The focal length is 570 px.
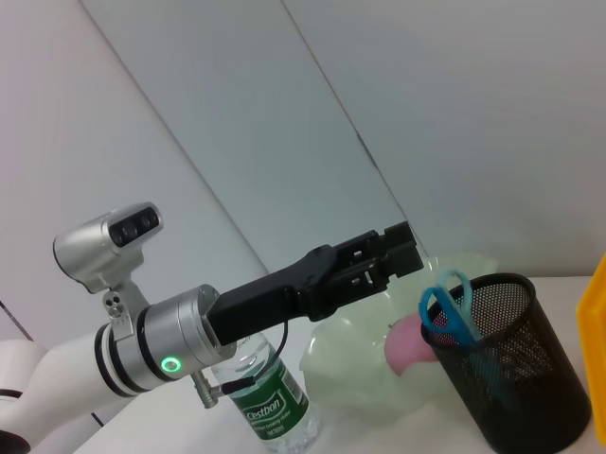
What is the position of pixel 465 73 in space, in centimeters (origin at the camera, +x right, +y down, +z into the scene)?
(14.1, -14.0, 52.1)

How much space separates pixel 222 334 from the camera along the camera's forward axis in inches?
17.02

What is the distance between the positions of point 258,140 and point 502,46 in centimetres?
40.9

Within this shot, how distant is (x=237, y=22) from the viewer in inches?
27.61

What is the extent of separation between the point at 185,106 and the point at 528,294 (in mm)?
653

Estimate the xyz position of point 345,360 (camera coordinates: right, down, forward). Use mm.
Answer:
(38, 139, 601)

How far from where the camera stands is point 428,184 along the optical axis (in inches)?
24.98

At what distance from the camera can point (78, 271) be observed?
1.402 ft

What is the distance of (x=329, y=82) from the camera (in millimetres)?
652

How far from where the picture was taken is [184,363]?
43.9 cm

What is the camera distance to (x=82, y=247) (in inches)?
16.63

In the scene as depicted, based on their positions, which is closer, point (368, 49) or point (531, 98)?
point (531, 98)

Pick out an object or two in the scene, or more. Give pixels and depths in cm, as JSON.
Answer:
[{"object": "pen holder", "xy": [525, 379], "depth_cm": 37.3}, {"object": "blue-handled scissors", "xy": [454, 304], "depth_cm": 41.0}, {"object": "pink peach", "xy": [408, 345], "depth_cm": 51.3}, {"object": "pale green fruit plate", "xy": [354, 356], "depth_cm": 60.8}]

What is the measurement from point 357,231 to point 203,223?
33.9 centimetres

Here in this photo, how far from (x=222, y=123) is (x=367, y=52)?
327 millimetres

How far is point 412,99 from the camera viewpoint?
1.907 feet

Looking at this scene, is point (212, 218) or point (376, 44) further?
point (212, 218)

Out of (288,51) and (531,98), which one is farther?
(288,51)
